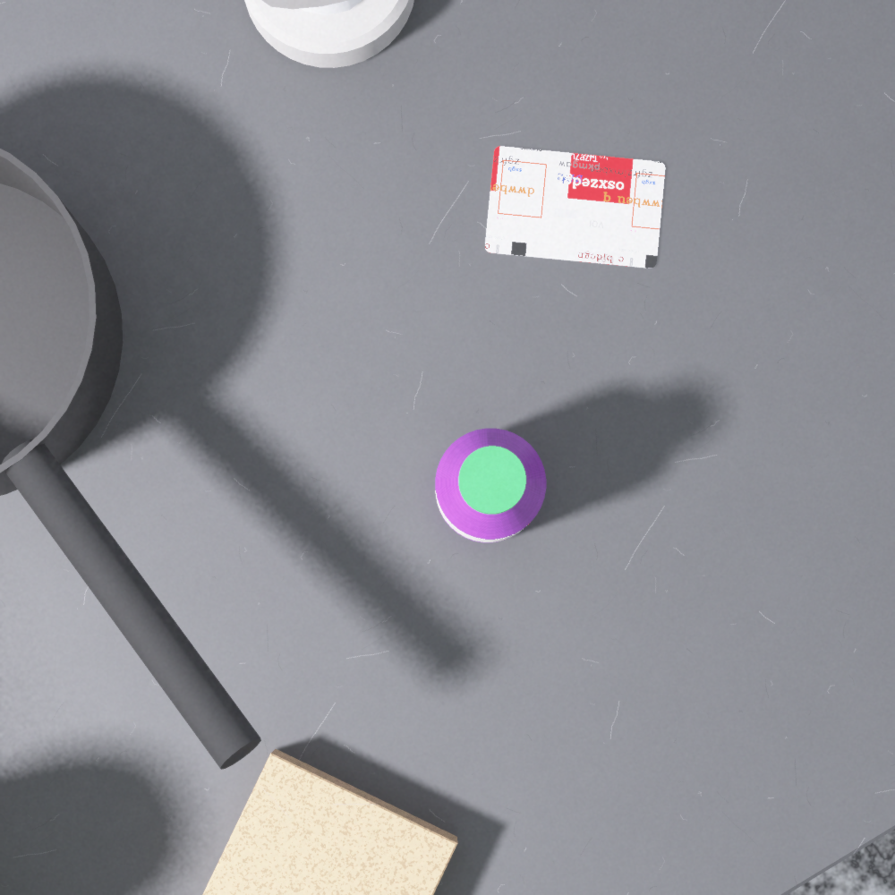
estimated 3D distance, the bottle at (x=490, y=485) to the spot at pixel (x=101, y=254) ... 0.249 metres
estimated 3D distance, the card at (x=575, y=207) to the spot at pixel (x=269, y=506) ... 0.213 metres
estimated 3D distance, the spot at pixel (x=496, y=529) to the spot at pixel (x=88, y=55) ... 0.324 metres
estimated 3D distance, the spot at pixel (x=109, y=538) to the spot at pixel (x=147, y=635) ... 0.050 metres
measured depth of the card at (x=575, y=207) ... 1.041 metres
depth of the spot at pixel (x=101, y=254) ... 1.040 metres
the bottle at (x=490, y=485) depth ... 0.929 metres
